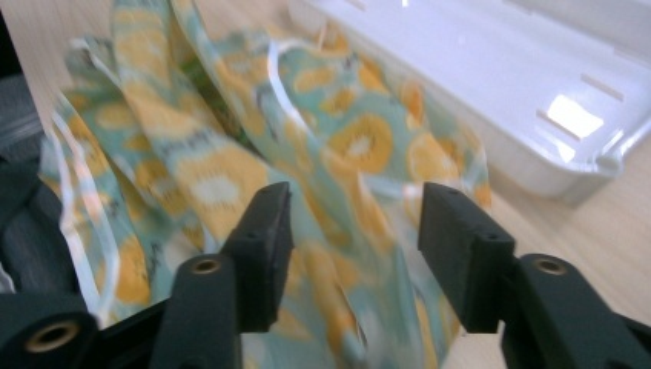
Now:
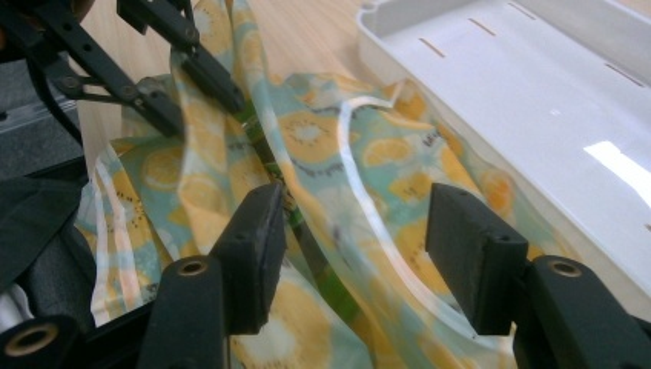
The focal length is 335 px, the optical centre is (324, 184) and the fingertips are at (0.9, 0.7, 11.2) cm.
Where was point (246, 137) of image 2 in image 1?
[191, 82]
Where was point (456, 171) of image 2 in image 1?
[372, 84]
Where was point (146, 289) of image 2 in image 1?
[108, 206]
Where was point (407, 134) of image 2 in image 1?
[329, 62]
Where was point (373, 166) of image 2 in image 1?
[303, 92]
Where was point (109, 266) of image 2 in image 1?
[74, 197]
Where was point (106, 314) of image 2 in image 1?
[76, 235]
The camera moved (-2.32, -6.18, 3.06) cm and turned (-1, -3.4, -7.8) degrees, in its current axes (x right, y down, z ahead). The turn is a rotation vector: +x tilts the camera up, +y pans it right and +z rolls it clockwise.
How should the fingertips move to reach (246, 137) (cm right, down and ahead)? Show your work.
Same point in image 1: (191, 82)
Lens distortion: small
Corrected for the turn = (191, 82) rotated by (1, 3.4, 7.8) degrees = (228, 62)
Shift in y = 62 − 137 = -75 px
Pixels from centre = 62 − 184 = -122 px
Depth = (focal length × move down − pixels from centre × move ahead) / shift = (335 × (-6.18) − (-122) × 3.06) / (-75) = (-2070.3 − (-373.32)) / (-75) = -1696.98 / (-75) = 22.6 cm
Right of the camera = (x − centre x) × depth / focal length = (246 − 324) × 22.6 / 335 = -5.3 cm
Down from the camera = (y − centre y) × depth / focal length = (137 − 184) × 22.6 / 335 = -3.2 cm
Offset = (right, down, depth) − fingertips = (-5.3, -3.2, 22.6) − (0.9, 0.7, 11.2) = (-6.2, -3.9, 11.4) cm
Would the fingertips close on that exact spot? no
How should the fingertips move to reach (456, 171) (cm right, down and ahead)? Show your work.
Same point in image 1: (372, 84)
Lens distortion: small
Corrected for the turn = (372, 84) rotated by (1, 3.4, 7.8) degrees = (407, 85)
Shift in y = 85 − 171 = -86 px
Pixels from centre = 85 − 184 = -99 px
Depth = (focal length × move down − pixels from centre × move ahead) / shift = (335 × (-6.18) − (-99) × 3.06) / (-86) = (-2070.3 − (-302.94)) / (-86) = -1767.36 / (-86) = 20.6 cm
Right of the camera = (x − centre x) × depth / focal length = (456 − 324) × 20.6 / 335 = 8.1 cm
Down from the camera = (y − centre y) × depth / focal length = (171 − 184) × 20.6 / 335 = -0.8 cm
Offset = (right, down, depth) − fingertips = (8.1, -0.8, 20.6) − (0.9, 0.7, 11.2) = (7.2, -1.5, 9.4) cm
Would the fingertips close on that exact spot? no
